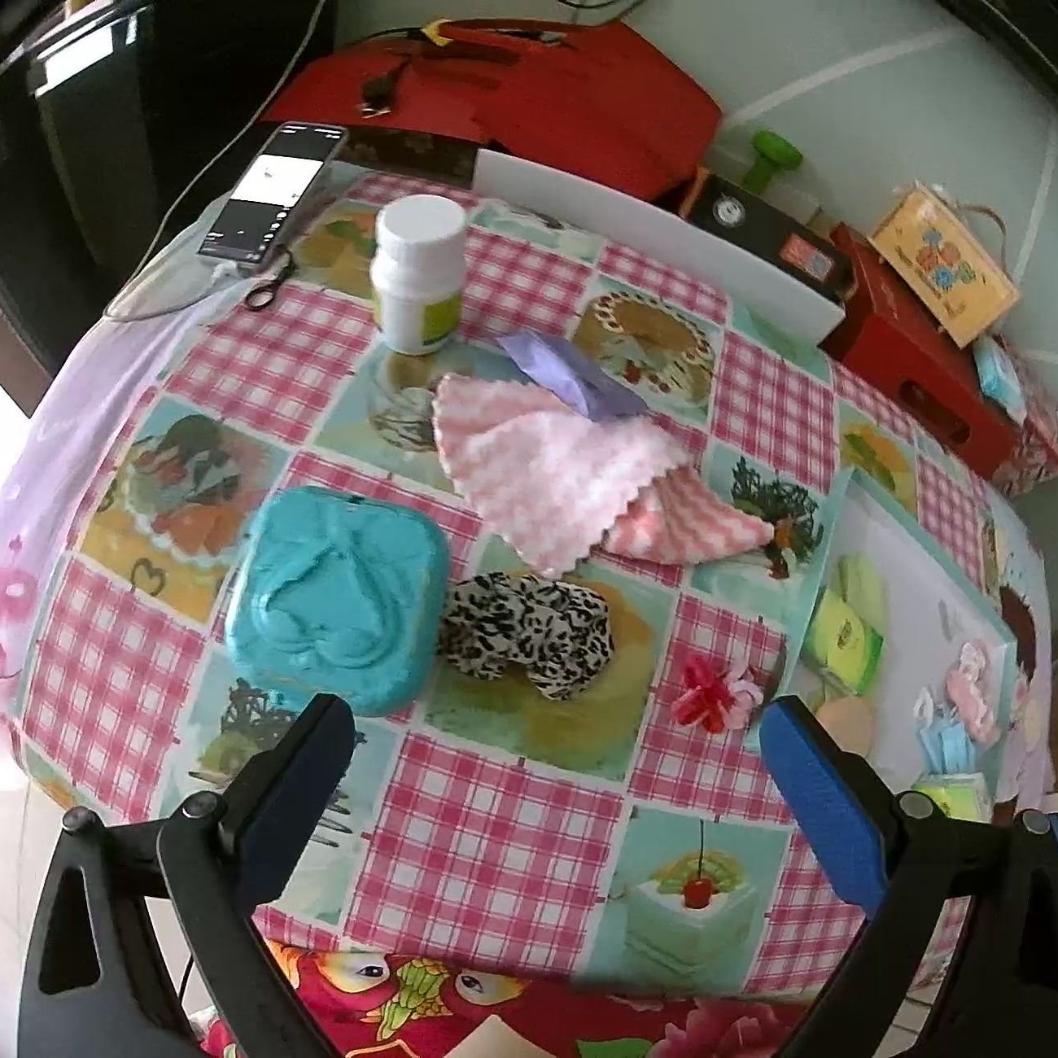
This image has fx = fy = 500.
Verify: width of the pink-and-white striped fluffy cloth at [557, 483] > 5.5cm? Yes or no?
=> yes
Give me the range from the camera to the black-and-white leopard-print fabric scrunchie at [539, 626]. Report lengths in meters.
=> 0.230m from the camera.
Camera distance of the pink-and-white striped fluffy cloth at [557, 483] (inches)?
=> Maybe 11.2in.
